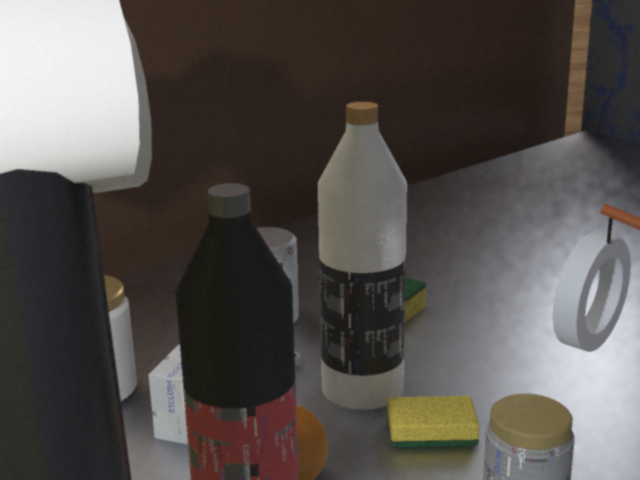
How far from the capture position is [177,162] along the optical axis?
1.41m

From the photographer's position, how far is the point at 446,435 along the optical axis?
92.2 cm

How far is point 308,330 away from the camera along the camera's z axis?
1.16 metres

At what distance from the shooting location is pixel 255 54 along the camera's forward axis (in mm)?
1452

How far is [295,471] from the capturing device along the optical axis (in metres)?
0.77

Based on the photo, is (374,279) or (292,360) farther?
(374,279)

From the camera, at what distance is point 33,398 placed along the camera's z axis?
438 millimetres

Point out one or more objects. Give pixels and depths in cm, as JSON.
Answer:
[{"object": "bottle", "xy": [237, 350], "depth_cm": 69.0}, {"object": "sponge", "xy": [432, 421], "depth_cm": 92.4}]

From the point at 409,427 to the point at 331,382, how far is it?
113 mm

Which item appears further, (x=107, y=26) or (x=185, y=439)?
(x=185, y=439)

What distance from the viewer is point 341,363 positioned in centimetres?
97.9

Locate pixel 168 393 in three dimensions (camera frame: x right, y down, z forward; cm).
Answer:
(-14.6, 14.8, 92.2)

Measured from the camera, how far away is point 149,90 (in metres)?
1.35

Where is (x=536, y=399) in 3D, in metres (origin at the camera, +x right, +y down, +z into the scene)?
(0.187, 0.138, 0.824)

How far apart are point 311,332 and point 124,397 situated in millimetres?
250

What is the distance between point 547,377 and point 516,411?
25.2cm

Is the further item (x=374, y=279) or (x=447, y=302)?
(x=447, y=302)

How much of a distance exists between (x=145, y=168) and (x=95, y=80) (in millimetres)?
138
